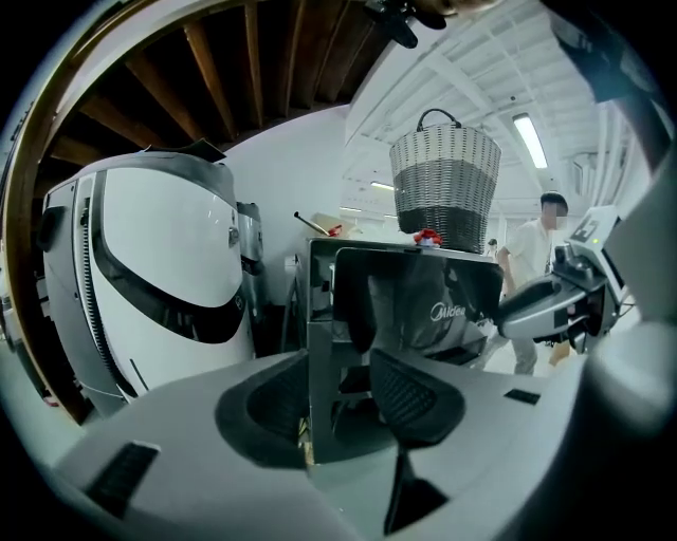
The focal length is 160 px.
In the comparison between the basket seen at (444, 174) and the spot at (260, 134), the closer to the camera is the basket seen at (444, 174).
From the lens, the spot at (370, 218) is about 469 centimeters away.
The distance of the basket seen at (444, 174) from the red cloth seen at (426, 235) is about 25 centimeters.
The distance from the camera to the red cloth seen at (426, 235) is 35 centimeters.
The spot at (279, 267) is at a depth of 163 centimeters.
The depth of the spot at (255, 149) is 125 centimeters.
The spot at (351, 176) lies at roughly 390 centimeters from the camera.
